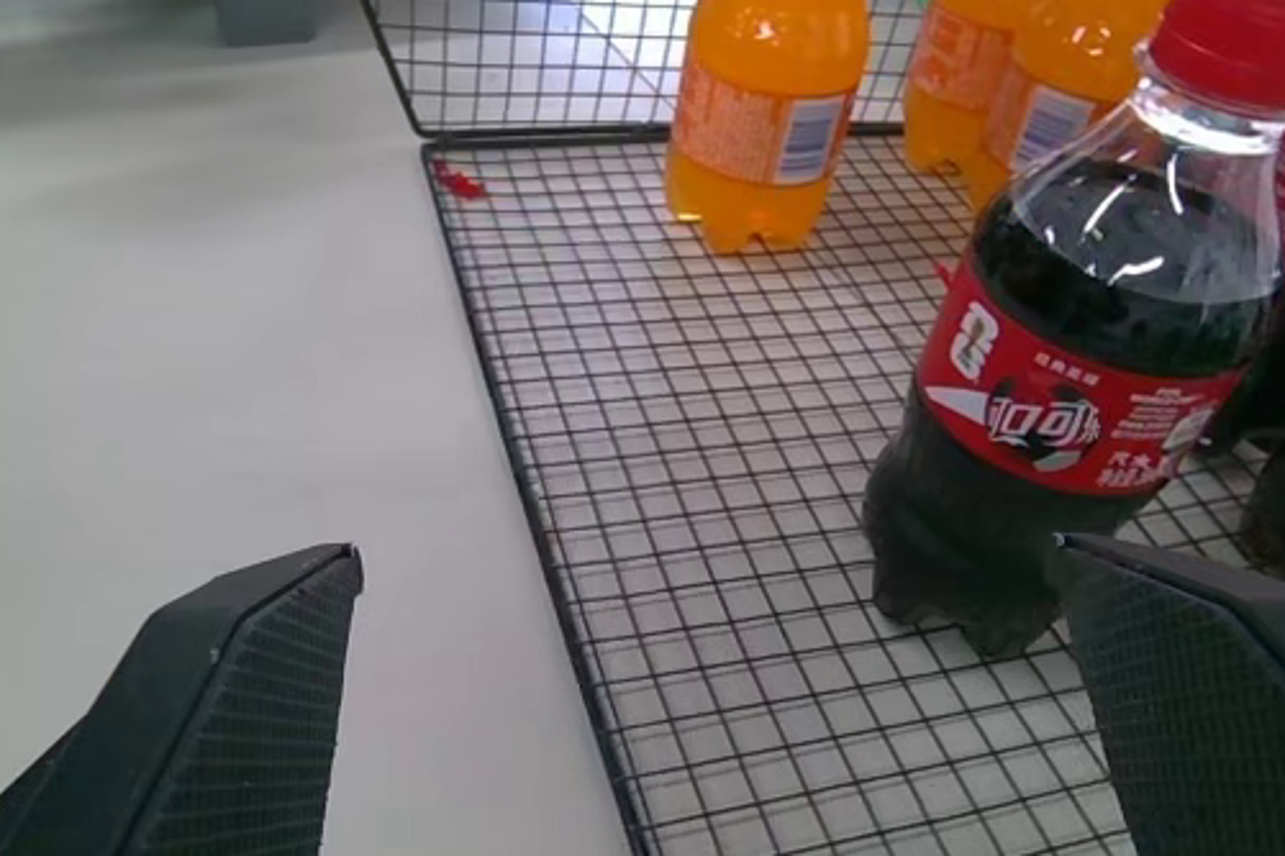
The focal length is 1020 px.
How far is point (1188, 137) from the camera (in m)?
0.18
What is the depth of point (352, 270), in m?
0.34
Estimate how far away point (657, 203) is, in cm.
39.8
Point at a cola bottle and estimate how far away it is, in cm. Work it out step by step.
Location: (1083, 342)
Edges: (970, 237), (1250, 364)
Span in the image = √((1250 - 970)² + (364 - 237)²) = 307 px
Physical span ≈ 5.9 cm
Distance from the camera = focal length × physical span / span in the image = 1020 × 5.9 / 307 = 19.6 cm
